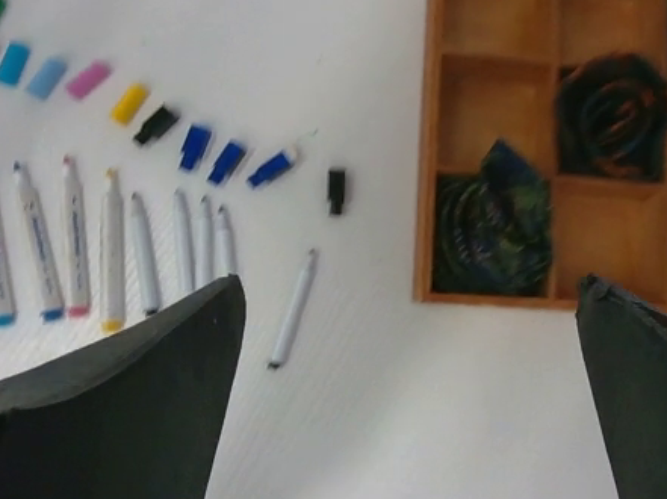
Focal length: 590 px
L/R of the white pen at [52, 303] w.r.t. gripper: left
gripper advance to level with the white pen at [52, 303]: 12cm
